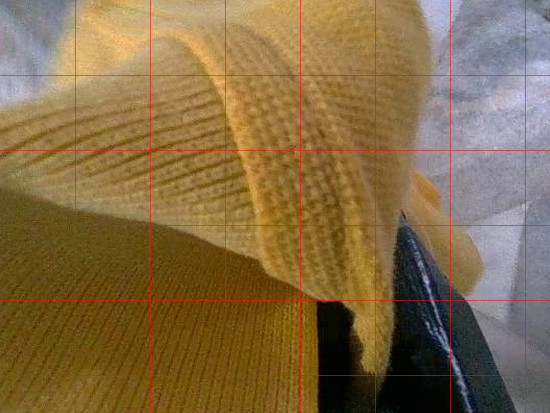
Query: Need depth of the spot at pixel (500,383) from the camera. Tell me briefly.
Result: I'd estimate 62 mm.
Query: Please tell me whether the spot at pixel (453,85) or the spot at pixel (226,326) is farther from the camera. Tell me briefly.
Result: The spot at pixel (453,85) is deeper.
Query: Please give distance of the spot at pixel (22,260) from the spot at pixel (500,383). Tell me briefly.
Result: They're about 72 mm apart.
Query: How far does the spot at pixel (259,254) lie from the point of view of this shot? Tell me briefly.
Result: Somewhere near 60 mm.
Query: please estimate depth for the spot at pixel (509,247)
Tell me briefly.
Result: 613 mm from the camera.
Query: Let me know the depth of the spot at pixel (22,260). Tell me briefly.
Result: The spot at pixel (22,260) sits about 63 mm away.
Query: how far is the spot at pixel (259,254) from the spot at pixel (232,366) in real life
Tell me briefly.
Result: Around 17 mm, point to point.
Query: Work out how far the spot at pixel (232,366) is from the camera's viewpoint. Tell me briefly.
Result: That's 61 mm.
